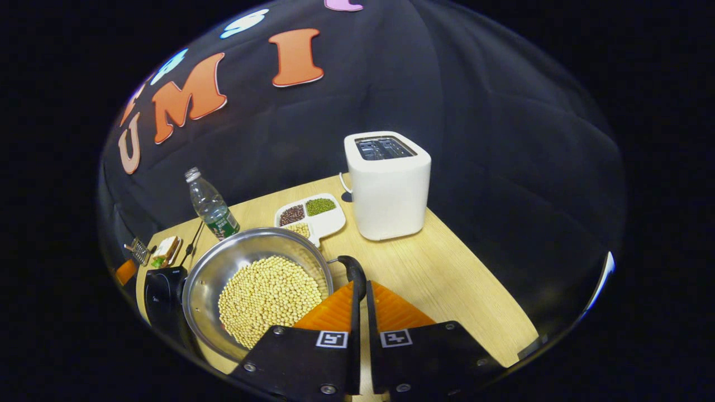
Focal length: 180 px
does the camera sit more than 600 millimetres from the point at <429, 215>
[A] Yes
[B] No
B
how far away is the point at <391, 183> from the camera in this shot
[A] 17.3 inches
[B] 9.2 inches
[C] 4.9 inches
B
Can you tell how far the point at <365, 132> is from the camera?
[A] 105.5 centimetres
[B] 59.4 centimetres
B
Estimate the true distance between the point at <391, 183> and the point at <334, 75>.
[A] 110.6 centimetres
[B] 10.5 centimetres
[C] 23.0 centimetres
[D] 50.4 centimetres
D
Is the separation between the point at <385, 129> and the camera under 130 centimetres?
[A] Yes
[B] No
A
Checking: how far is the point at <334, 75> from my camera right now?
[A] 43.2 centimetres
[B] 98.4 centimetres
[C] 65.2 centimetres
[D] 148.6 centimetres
A
